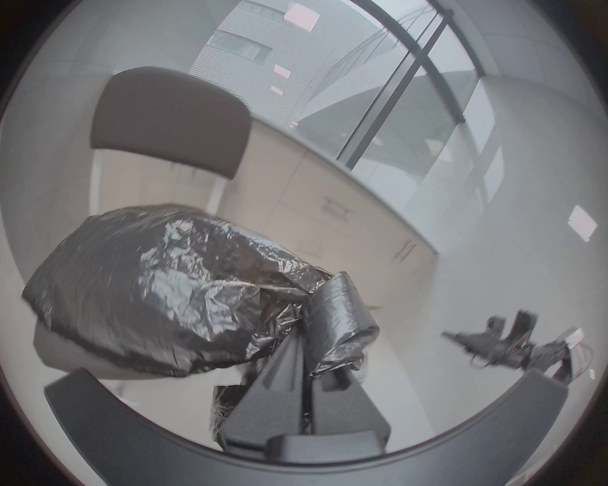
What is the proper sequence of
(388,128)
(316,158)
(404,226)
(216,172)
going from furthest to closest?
1. (388,128)
2. (404,226)
3. (316,158)
4. (216,172)

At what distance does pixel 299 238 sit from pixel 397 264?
2.423 ft

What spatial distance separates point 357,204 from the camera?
0.684 metres

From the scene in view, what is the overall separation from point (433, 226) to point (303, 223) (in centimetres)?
117.5

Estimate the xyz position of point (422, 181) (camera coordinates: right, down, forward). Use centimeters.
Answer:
(115.3, -60.1, 131.4)

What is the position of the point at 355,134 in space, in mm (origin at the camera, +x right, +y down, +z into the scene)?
(355, -750, 965)

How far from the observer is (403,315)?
1.143 metres

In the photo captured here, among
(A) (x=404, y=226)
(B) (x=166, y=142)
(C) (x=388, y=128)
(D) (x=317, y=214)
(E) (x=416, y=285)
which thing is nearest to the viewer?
(B) (x=166, y=142)

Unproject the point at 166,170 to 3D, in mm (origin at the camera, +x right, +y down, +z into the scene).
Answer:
(-474, -253, 433)

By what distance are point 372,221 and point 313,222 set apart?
299mm

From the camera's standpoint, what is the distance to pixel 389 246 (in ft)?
2.915

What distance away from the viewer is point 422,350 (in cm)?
89.7

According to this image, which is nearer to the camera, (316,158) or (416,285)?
(316,158)

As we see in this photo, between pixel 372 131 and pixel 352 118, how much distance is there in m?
0.188

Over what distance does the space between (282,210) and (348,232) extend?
0.332 metres

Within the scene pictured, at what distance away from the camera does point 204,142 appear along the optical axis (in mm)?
301

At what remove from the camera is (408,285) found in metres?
1.199

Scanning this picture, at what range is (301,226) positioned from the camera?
692mm

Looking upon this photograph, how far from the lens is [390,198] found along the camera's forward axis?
129.7cm

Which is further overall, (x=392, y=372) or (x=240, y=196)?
(x=392, y=372)

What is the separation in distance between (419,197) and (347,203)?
1147 mm

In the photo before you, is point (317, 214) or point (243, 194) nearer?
point (243, 194)

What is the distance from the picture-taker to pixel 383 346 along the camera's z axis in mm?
1072
